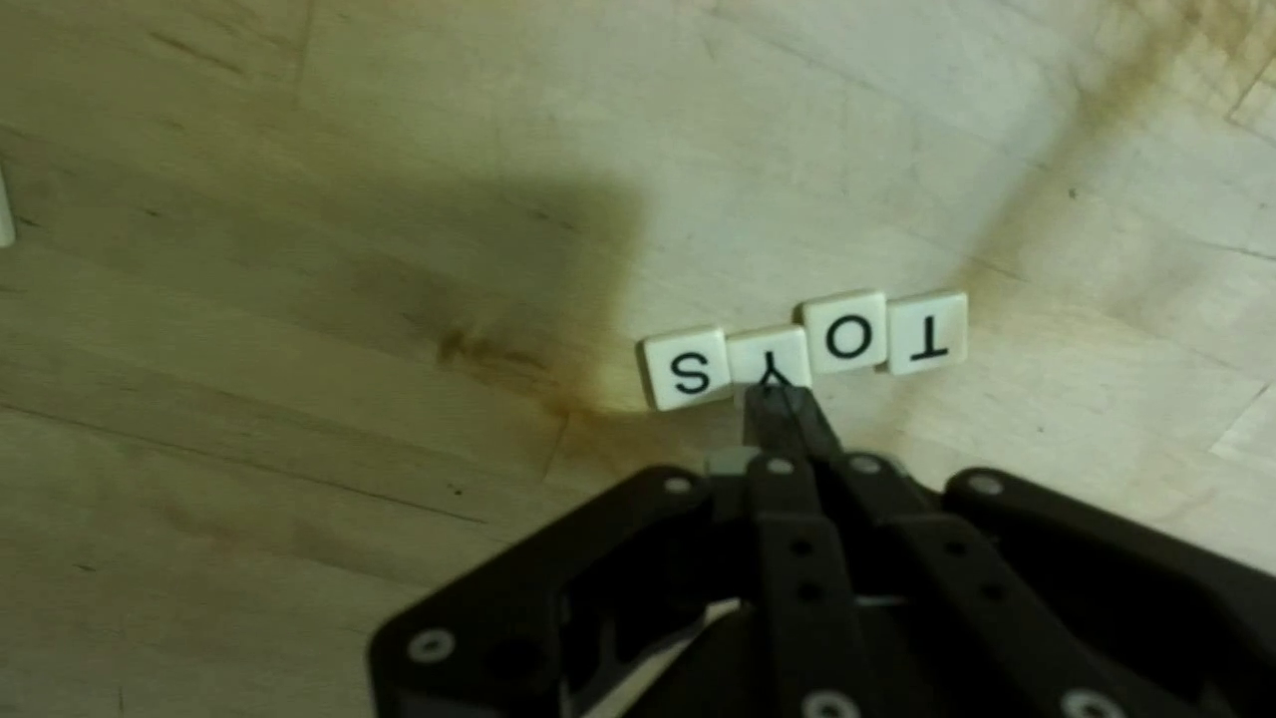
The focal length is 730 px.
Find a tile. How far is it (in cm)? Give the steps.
Position in the image: (923, 317)
Edge pixels: (888, 334), (967, 331)
Size in the image = √((967 - 888)² + (334 - 331)²) = 79 px
Real size ≈ 1.9 cm
Depth = focal length × real size / size in the image = 730 × 1.9 / 79 = 17.6 cm
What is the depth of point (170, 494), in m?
0.185
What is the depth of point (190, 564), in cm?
19.6
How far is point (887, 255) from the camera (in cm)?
16.5
